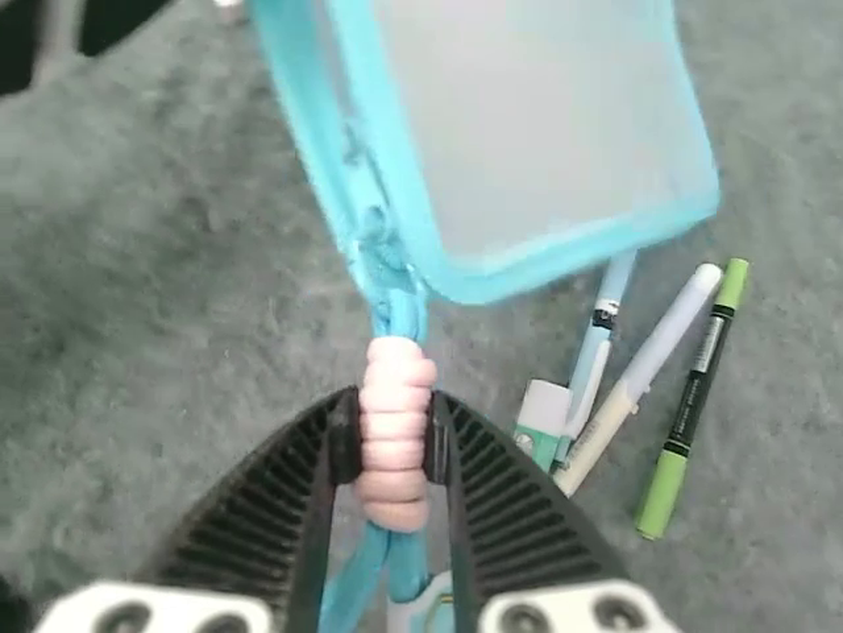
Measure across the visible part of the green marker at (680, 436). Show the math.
True span ≈ 13.9 cm
Edges: (647, 537), (739, 259)
Span in pixels = √((739 - 647)² + (537 - 259)²) = 293 px
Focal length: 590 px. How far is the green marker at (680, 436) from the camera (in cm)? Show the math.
Distance from the camera = focal length × true span / span in pixels = 590 × 13.9 / 293 = 28.0 cm
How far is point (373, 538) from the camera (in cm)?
14.0
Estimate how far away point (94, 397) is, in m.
0.249
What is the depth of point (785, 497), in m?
0.291
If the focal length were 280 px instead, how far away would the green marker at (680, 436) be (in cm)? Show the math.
Distance from the camera = focal length × true span / span in pixels = 280 × 13.9 / 293 = 13.3 cm
